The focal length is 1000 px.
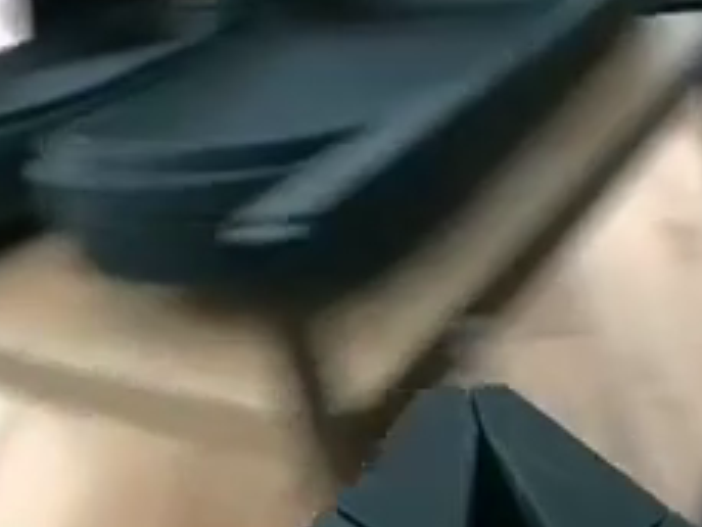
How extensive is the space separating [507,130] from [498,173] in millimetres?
10

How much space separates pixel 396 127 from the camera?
0.16 m

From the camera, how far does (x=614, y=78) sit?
0.24m

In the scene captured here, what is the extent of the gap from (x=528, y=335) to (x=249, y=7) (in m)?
0.21

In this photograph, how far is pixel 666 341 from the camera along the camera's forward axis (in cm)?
39.7

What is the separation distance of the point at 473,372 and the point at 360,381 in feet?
0.10

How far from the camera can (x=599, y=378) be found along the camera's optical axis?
386 millimetres

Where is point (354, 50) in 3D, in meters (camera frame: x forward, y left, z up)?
(0.242, -0.001, 0.052)

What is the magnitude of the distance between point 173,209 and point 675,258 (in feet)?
1.11

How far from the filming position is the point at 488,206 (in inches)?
7.71

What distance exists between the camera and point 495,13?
0.26m

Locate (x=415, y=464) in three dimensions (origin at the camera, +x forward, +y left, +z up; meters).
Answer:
(0.083, -0.006, -0.017)

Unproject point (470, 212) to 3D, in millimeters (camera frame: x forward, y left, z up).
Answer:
(194, -24, 10)

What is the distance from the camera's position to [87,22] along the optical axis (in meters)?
0.33

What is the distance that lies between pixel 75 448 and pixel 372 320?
305mm

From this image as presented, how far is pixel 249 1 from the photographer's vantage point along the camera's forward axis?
0.28 metres

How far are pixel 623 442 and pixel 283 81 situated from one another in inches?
7.74

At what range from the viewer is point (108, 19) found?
0.33m
